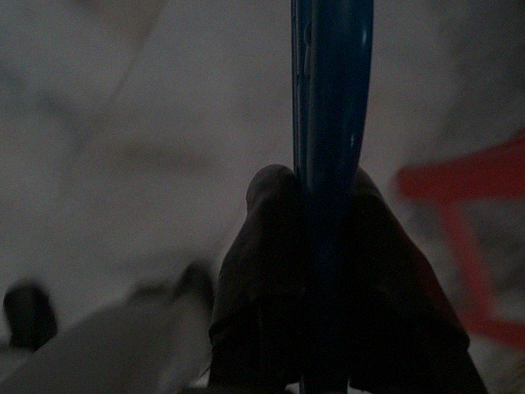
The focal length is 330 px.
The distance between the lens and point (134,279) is 22.7 in.
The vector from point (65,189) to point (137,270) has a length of 7.4 in.
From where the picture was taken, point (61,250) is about 22.5 in away.
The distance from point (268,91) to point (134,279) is 16.4 in.
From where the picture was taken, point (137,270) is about 22.8 in away.
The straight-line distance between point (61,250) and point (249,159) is 14.3 in.
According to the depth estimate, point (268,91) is 24.6 in from the camera.
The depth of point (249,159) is 24.1 in.
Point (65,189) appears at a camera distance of 22.8 in.
